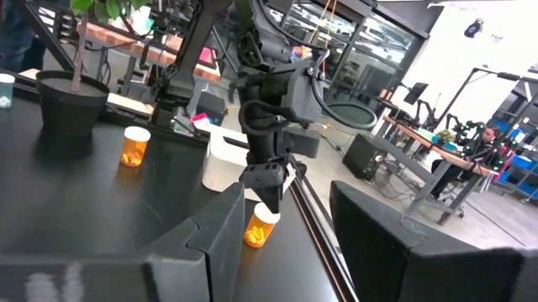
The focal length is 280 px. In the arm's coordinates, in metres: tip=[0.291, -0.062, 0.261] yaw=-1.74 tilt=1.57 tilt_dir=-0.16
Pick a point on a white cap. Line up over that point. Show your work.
White cap: pixel (264, 214)
Spot straight below the gripper: below the image
Gap right in the image ≈ 0.069 m
Gap up in the image ≈ 0.299 m
Image right, in the arm's axes = (cos(yaw), sin(yaw)) = (cos(-1.74), sin(-1.74)) = (-0.168, -0.986)
Image up, in the arm's axes = (-sin(yaw), cos(yaw)) = (0.986, -0.168)
Move = gap right · image right + gap up · image up = 0.069 · (-0.168, -0.986) + 0.299 · (0.986, -0.168) = (0.283, -0.118) m
Target = tip + move = (0.291, -0.062) + (0.283, -0.118) = (0.574, -0.180) m
Length of the move = √(0.283² + (-0.118)²) = 0.307 m
Already lined up (within 0.02 m)? 0.307 ≥ 0.02, so no
